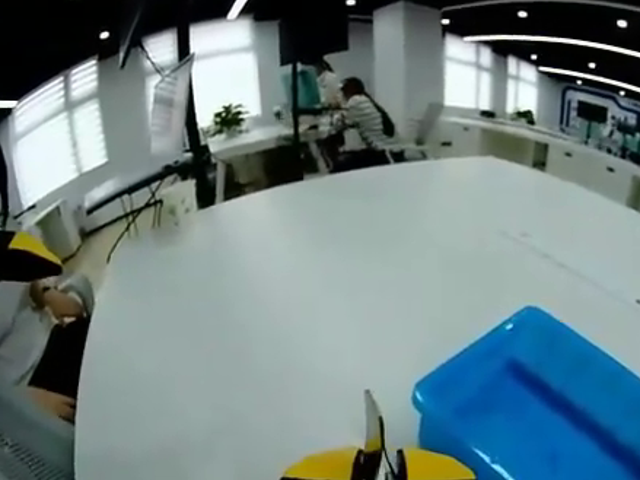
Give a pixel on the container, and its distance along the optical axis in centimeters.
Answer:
(563, 438), 12.0 centimeters

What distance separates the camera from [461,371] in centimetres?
14.9

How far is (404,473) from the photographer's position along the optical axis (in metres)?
0.07

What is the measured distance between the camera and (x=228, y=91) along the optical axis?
3.73 m

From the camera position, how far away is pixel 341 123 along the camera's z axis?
2277mm

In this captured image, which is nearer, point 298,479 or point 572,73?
point 298,479

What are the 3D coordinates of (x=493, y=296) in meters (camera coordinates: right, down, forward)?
(0.172, 0.052, 0.268)

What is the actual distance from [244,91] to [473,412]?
174.30 inches

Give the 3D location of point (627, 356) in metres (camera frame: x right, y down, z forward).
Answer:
(0.278, 0.092, 0.160)

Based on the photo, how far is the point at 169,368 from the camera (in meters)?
0.23

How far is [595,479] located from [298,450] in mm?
197

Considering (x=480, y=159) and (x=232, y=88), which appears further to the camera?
(x=232, y=88)

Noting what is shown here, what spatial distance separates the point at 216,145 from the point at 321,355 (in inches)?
89.98

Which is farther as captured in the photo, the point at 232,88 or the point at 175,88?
the point at 232,88

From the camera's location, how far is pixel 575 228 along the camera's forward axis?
1.328 feet

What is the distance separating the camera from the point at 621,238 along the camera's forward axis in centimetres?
36.7

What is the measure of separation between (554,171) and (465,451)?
2.72 metres

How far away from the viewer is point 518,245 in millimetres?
360

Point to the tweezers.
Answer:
[372, 429]
